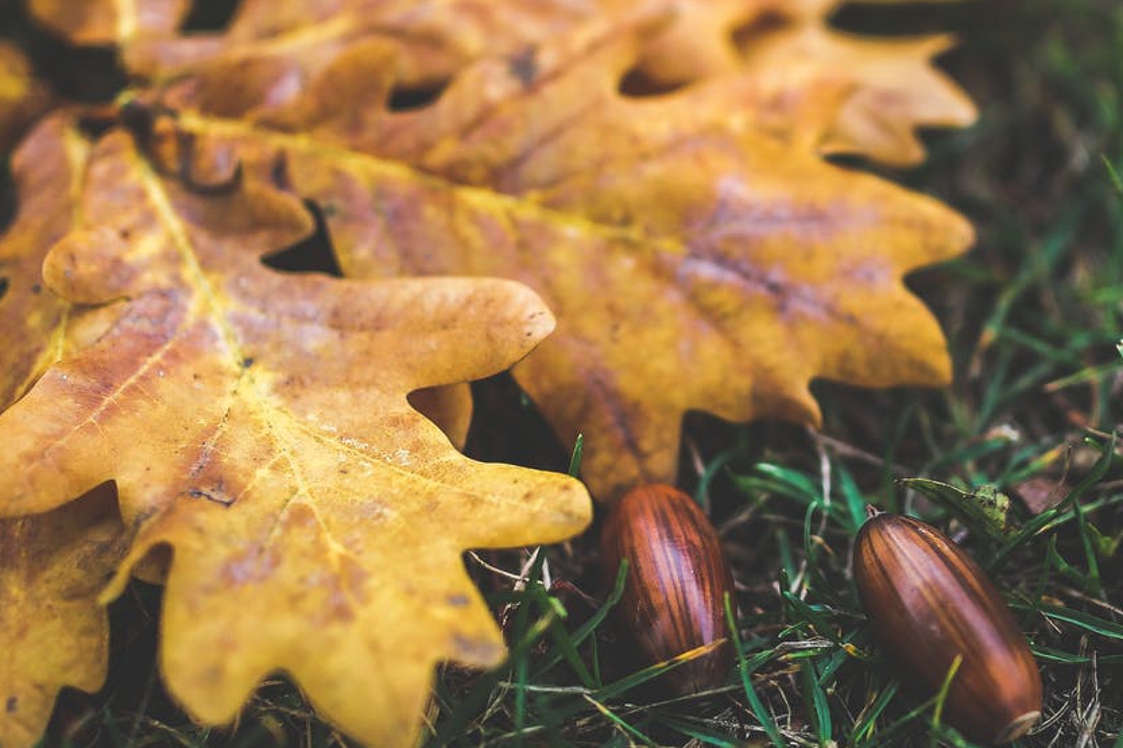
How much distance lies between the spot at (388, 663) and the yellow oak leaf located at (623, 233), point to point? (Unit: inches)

2.5

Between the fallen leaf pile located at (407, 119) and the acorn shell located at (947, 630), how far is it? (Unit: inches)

3.8

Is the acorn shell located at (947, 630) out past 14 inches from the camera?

No

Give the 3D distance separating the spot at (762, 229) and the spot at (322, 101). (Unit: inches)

2.4

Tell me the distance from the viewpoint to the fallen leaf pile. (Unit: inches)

8.8

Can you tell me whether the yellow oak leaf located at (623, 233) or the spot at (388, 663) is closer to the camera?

spot at (388, 663)

